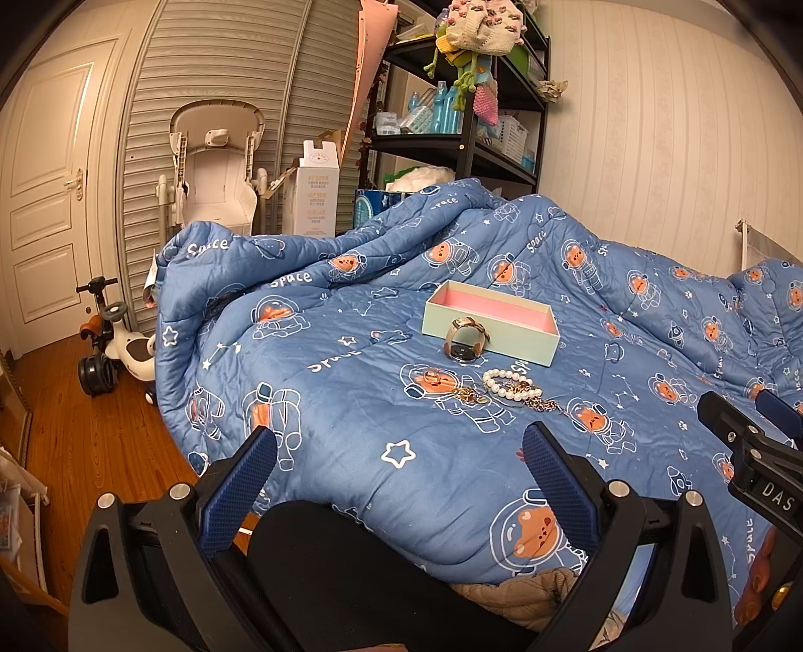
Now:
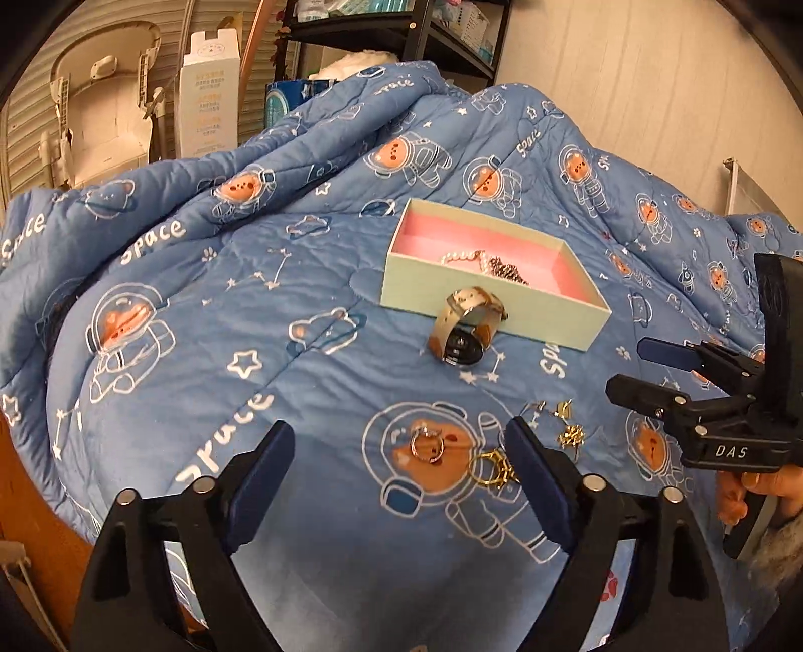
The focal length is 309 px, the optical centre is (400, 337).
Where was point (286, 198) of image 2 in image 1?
[372, 275]
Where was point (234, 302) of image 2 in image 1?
[342, 318]
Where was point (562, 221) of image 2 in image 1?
[564, 299]
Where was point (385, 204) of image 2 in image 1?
[434, 286]
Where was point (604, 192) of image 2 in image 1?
[599, 273]
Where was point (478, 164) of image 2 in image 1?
[497, 259]
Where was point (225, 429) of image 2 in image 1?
[335, 357]
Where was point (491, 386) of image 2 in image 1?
[474, 368]
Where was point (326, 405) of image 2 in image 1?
[386, 358]
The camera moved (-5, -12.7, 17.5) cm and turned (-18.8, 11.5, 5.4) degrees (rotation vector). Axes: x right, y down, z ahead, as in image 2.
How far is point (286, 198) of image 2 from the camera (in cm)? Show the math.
Same point in image 1: (372, 275)
Lens distortion: too large to triangulate
Depth by eye: about 33.8 cm
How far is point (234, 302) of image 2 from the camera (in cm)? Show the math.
Same point in image 1: (342, 318)
Lens distortion: too large to triangulate
Depth by eye: about 21.2 cm
